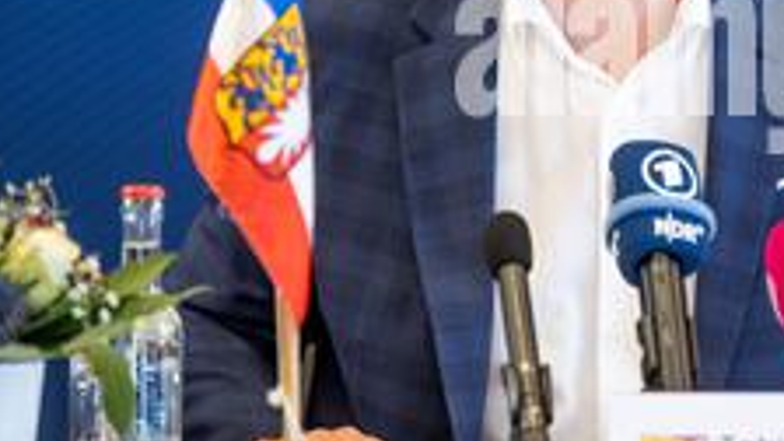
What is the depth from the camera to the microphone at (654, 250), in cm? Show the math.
Edges: (661, 139), (661, 391)
True size across the line of sight ≈ 27.5 cm
Size in the image = 391 − 139 = 252 px
Focal length ≈ 5510 px
Distance = focal length × true size / size in the image = 5510 × 27.5 / 252 = 601.3 cm
